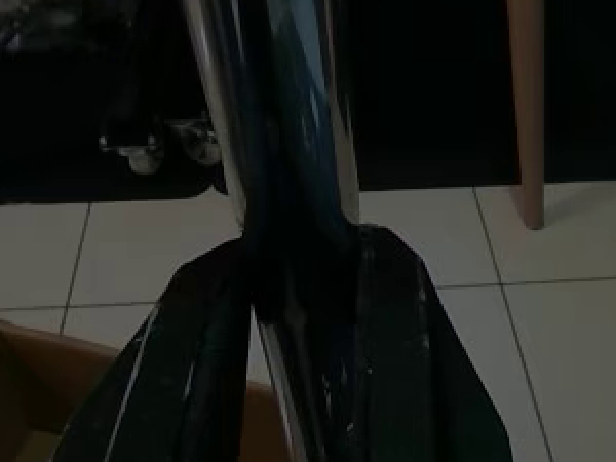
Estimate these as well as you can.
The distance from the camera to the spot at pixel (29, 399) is 84.5 centimeters.
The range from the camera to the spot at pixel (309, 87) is 8.8 centimeters.
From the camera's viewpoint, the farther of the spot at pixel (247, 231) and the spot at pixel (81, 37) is the spot at pixel (81, 37).
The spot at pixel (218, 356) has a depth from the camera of 8.8 centimeters.
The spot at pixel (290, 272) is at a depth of 9.9 centimeters.
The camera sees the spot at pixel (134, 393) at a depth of 7.9 centimeters.
